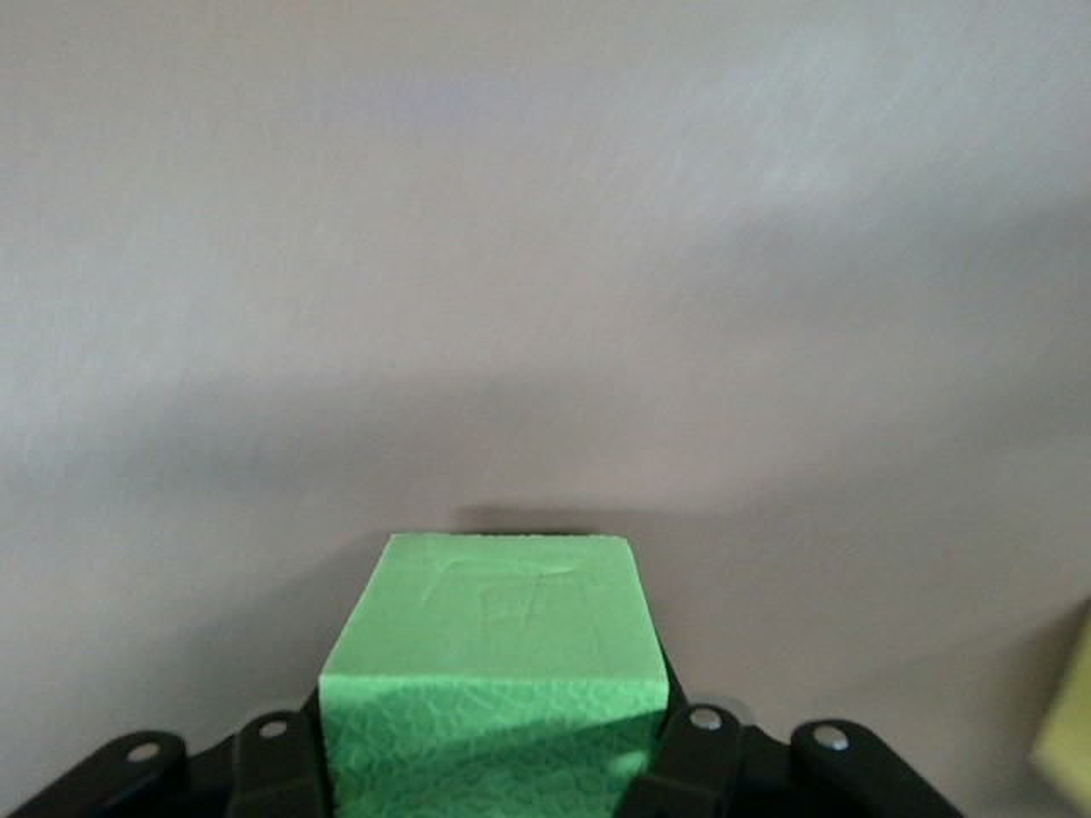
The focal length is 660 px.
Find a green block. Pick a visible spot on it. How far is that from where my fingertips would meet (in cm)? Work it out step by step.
Where the fingertips would meet: pixel (506, 651), depth ≈ 16.4 cm
Green block: pixel (495, 677), depth ≈ 11.2 cm
Forward = object depth - fingertip depth = 11.2 - 16.4 = -5.2 cm
Right of the fingertips ≈ 0.2 cm
Down from the fingertips ≈ -1.4 cm
Distance = √(forward² + right² + down²) = √((-5.2)² + 0.2² + (-1.4)²) = 5.4 cm
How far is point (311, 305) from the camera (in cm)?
18.0
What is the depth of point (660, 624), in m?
0.197
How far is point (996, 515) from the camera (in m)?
0.192
